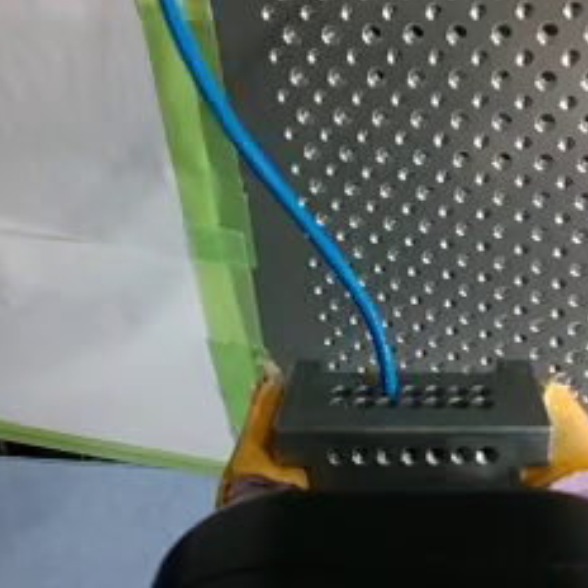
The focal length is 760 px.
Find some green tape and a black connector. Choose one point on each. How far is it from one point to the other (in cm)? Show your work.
Green tape: at (214, 234), depth ≈ 45.2 cm
Black connector: at (411, 411), depth ≈ 11.4 cm
Offset across the image ≈ 12.6 cm
Depth offset = 45.2 − 11.4 = 33.8 cm
Total distance = √(offset across the image² + depth offset²) = √(12.6² + 33.8²) = 36.1 cm
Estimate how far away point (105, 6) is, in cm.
38.5
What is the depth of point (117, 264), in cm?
49.8
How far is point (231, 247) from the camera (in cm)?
45.4
